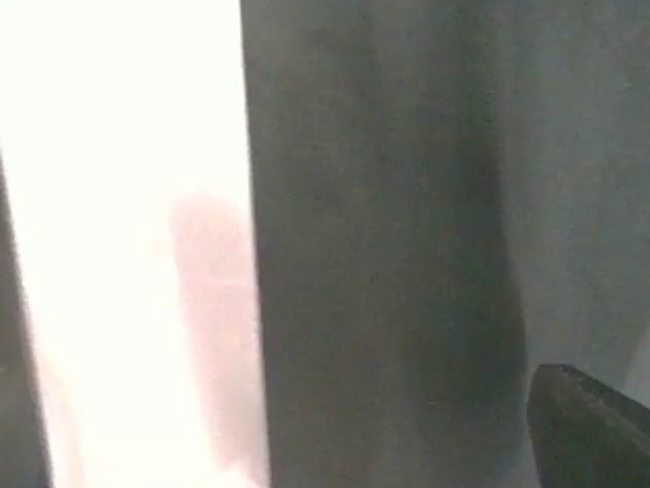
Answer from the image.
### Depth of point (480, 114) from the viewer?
14.5 cm or so.

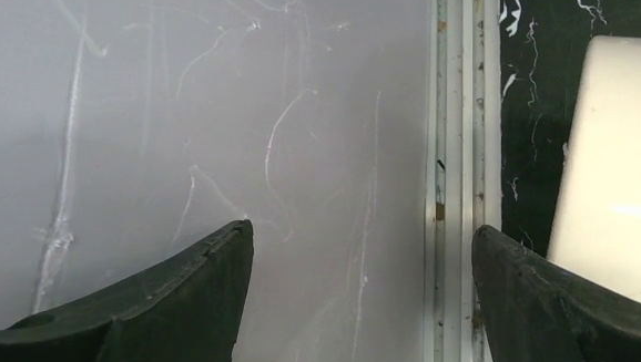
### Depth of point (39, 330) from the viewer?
7.1 cm or so.

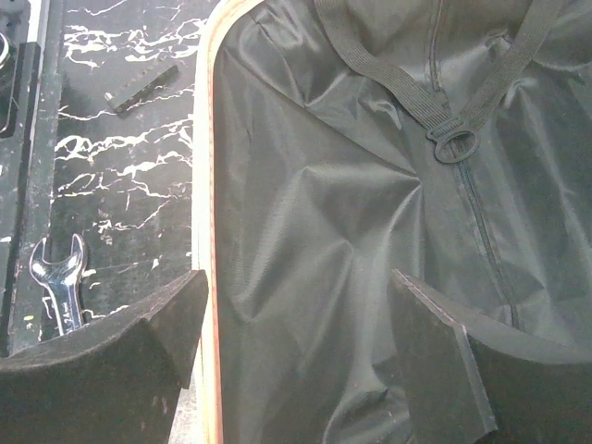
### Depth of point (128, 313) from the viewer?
10.0 cm or so.

